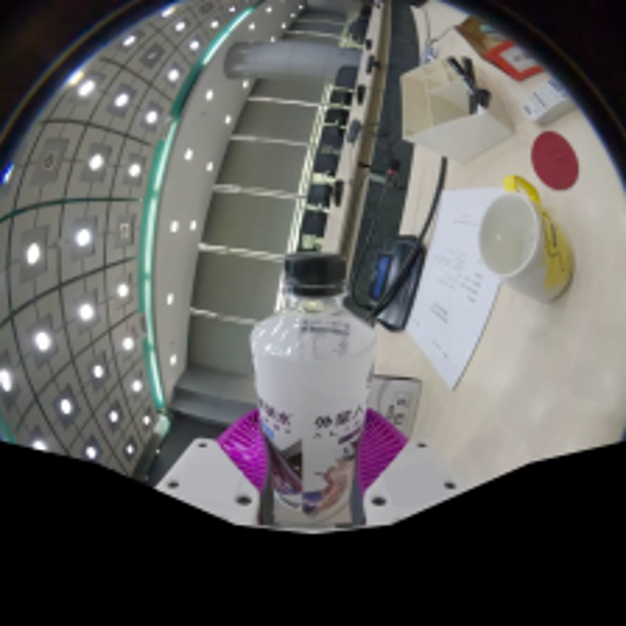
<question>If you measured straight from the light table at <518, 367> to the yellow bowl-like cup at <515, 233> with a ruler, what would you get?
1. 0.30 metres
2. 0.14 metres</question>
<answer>2. 0.14 metres</answer>
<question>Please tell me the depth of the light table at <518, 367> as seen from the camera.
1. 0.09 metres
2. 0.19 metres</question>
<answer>2. 0.19 metres</answer>
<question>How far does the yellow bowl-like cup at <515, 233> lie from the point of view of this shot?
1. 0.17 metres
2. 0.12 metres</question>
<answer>1. 0.17 metres</answer>
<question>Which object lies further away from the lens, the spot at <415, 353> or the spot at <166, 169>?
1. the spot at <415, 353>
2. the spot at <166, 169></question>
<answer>2. the spot at <166, 169></answer>
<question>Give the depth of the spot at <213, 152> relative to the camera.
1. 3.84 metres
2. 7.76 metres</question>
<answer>1. 3.84 metres</answer>
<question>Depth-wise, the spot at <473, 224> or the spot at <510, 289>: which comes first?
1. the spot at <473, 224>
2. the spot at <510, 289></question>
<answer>2. the spot at <510, 289></answer>
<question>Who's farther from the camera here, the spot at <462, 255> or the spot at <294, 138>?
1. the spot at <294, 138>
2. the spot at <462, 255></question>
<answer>1. the spot at <294, 138></answer>
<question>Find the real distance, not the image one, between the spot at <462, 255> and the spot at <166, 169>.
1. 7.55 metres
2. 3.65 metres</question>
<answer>2. 3.65 metres</answer>
